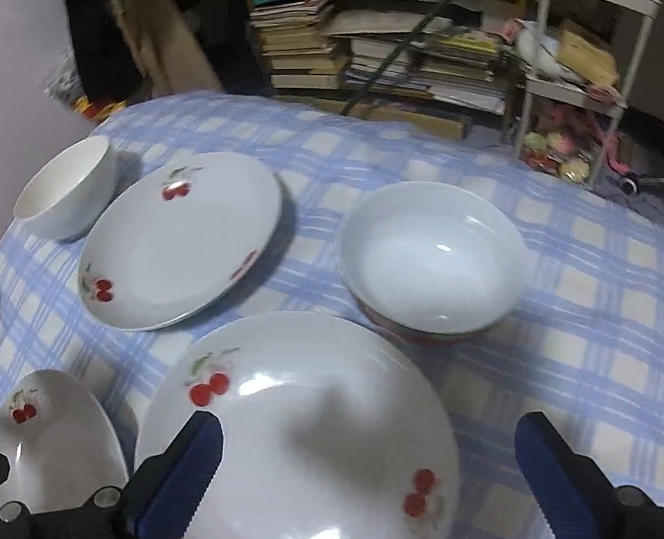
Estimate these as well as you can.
The bench @ (x=623, y=332) further away than the point at (x=190, y=121)?
no
What distance separates the point at (x=281, y=534) from the camera in meters? A rough figure will do. Just the number.
0.19
How far back from the lens is the point at (x=613, y=419) in meters? A rough figure will do. Just the number.
0.17
Which object, the point at (x=568, y=148) or the point at (x=606, y=137), has more distance to the camera?
point at (x=568, y=148)
Tell me the distance from the viewpoint to the point at (x=597, y=265). I need it in meters. A rough figure will do. Just the number.
0.24
Can you tell how far the point at (x=192, y=365) is from the camera in meters? A rough figure will do. Just the number.
0.23
